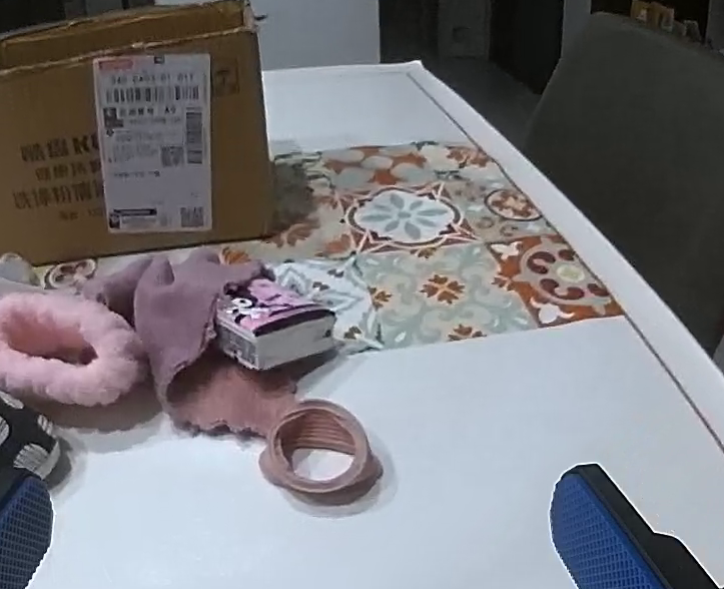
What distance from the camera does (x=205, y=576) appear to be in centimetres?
22.2

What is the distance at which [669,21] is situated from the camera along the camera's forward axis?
2052mm

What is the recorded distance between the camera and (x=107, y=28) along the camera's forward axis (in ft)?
1.446

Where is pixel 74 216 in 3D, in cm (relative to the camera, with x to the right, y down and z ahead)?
(-19.5, -5.3, 38.8)

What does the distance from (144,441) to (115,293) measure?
0.093 metres

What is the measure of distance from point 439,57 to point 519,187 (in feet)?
10.969

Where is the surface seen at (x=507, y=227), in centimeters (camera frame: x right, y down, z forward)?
(10.7, -4.8, 44.2)

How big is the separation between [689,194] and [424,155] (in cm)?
23.7

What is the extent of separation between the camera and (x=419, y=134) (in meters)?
0.592

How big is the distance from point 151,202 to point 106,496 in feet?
0.694

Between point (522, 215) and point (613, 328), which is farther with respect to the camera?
point (522, 215)

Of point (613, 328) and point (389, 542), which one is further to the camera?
point (613, 328)

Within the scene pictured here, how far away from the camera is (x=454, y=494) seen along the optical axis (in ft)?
0.845

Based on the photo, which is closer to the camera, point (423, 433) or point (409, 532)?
point (409, 532)

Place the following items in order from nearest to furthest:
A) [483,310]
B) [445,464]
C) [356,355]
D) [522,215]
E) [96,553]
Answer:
1. [96,553]
2. [445,464]
3. [356,355]
4. [483,310]
5. [522,215]

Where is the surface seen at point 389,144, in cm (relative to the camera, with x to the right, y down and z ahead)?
(2.7, -14.0, 56.9)

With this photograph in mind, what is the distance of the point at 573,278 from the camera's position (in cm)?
38.8

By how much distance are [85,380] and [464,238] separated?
0.273 m

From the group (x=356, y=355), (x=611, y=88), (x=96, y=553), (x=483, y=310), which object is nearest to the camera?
(x=96, y=553)

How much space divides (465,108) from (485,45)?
10.614ft

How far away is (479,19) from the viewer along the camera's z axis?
3.427 m

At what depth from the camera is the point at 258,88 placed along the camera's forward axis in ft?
1.197

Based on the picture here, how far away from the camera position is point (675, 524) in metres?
0.236
